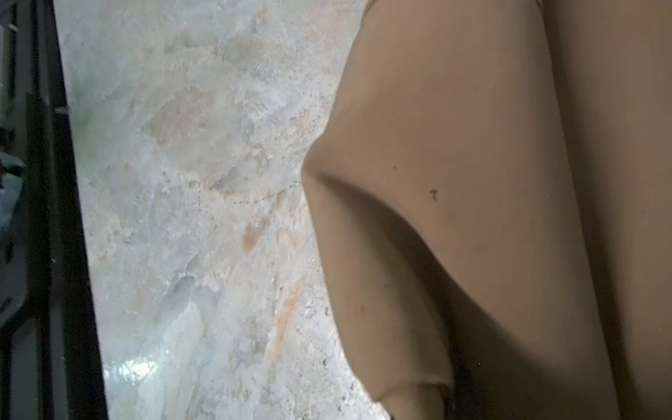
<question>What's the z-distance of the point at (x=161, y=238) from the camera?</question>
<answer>9.5 inches.</answer>
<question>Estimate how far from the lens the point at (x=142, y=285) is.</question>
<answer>9.3 inches.</answer>
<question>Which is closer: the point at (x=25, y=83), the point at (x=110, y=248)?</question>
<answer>The point at (x=110, y=248).</answer>
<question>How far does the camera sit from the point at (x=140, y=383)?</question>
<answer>8.4 inches.</answer>
